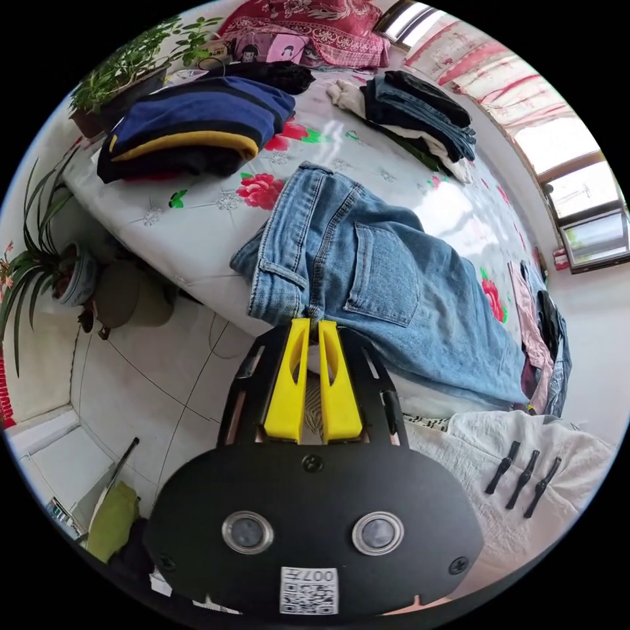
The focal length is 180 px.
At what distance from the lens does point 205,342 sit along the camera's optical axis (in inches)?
40.64

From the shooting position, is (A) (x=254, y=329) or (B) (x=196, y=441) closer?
(A) (x=254, y=329)

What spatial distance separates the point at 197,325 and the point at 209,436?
2.491 ft

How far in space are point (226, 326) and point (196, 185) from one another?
3.148ft

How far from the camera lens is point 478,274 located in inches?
18.19

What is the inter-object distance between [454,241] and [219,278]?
0.606m

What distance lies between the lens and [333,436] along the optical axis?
60mm

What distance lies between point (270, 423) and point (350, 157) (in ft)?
1.737

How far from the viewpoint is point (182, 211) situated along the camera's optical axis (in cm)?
22.3

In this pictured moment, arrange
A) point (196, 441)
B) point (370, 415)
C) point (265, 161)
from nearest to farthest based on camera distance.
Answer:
1. point (370, 415)
2. point (265, 161)
3. point (196, 441)

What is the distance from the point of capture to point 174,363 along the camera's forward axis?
37.72 inches

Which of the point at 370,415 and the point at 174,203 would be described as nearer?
the point at 370,415

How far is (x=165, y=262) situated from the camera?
9.06 inches

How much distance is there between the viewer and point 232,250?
24.6cm

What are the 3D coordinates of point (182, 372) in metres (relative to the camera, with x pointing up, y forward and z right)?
(-0.339, 0.968, -0.880)

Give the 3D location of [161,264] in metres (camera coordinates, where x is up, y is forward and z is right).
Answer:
(0.092, 0.232, -0.262)

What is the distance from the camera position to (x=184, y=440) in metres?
0.902

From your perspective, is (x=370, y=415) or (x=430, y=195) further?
(x=430, y=195)

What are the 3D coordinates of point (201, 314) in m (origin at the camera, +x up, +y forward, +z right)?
(0.032, 1.040, -0.750)

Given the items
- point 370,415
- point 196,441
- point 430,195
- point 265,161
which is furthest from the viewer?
point 196,441

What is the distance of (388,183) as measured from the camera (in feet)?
1.217

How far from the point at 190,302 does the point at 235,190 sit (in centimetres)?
103.2

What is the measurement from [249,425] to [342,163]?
1.607 ft
